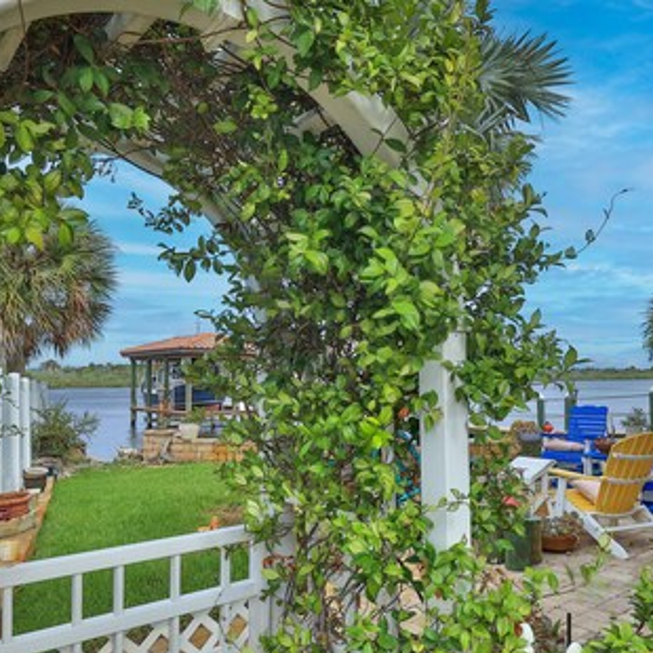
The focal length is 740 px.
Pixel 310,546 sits 2.52 m from the camera.
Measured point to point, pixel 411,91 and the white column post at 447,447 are 1.11 m apart.
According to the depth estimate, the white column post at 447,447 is 2.36 m from the camera.
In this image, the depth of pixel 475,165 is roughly 2.36 m.
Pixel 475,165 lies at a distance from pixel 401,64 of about 0.40 m.
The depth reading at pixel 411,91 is 2.26 m.
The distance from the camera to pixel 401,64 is 2.17 m.
